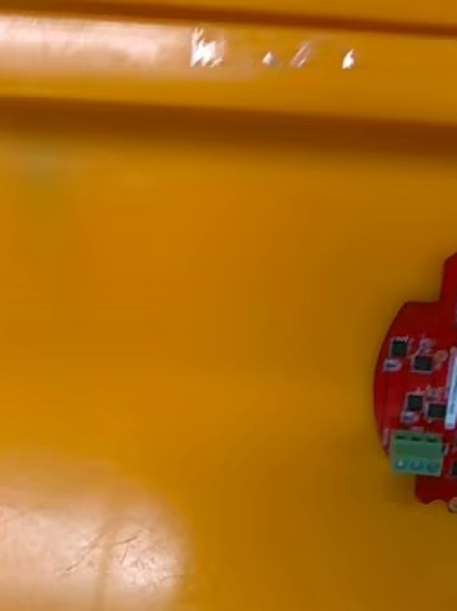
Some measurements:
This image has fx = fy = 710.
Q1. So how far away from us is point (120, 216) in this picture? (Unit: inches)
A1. I'd say 8.4 inches.

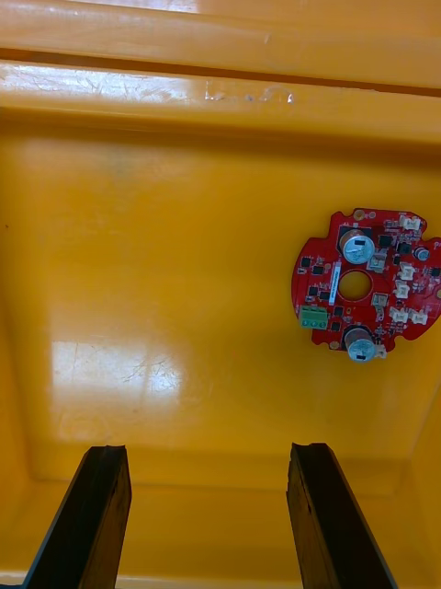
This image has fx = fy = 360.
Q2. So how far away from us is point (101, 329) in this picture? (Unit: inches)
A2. I'd say 9.3 inches.

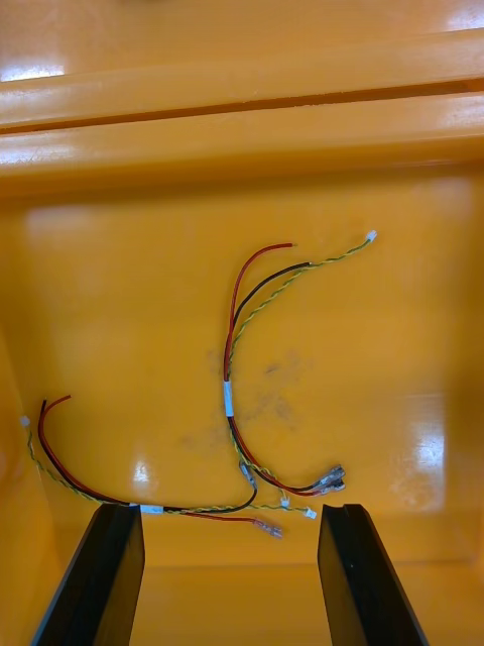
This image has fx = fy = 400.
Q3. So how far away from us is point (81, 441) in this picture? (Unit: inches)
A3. I'd say 10.2 inches.

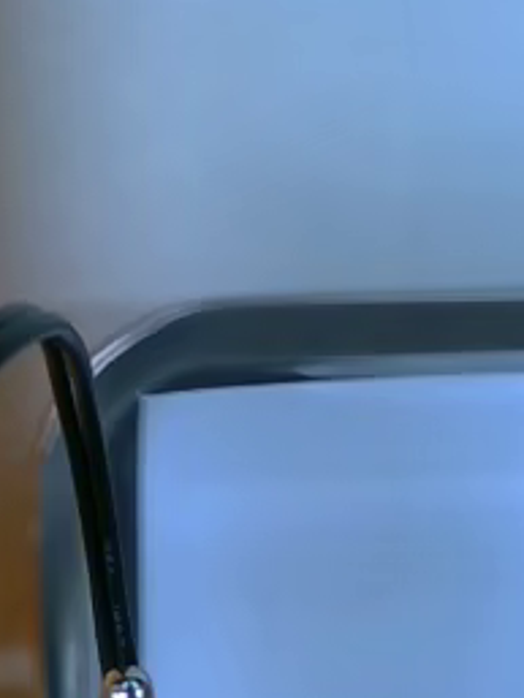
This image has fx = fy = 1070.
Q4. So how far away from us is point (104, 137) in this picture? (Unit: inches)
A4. I'd say 8.7 inches.

